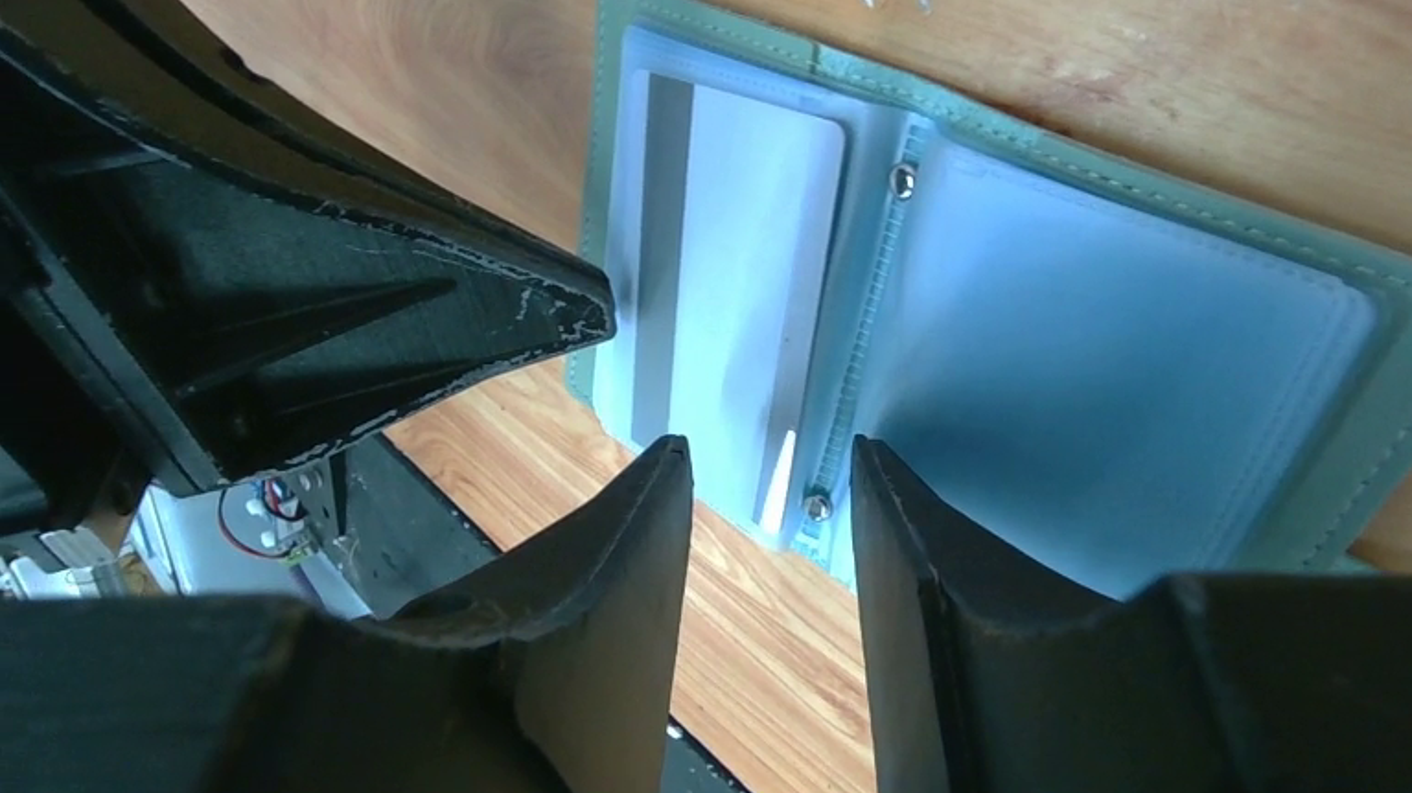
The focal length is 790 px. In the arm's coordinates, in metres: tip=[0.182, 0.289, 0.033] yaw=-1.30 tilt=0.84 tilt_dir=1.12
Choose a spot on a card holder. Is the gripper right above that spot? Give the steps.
Card holder: pixel (1313, 372)
Going straight down, the gripper lands at: (778, 434)
Error right in the image ~ 0.084 m
Error up in the image ~ 0.033 m
Image right, in the arm's axes = (cos(yaw), sin(yaw)) = (cos(-1.30), sin(-1.30)) = (0.267, -0.964)
Image up, in the arm's axes = (-sin(yaw), cos(yaw)) = (0.964, 0.267)
Move = error right * image right + error up * image up = 0.084 * (0.267, -0.964) + 0.033 * (0.964, 0.267) = (0.054, -0.072) m
Target = tip + move = (0.182, 0.289) + (0.054, -0.072) = (0.236, 0.217) m
Length of the move = sqrt(0.054**2 + (-0.072)**2) = 0.090 m
Lined up (within 0.02 m)? 0.090 >= 0.02, so no
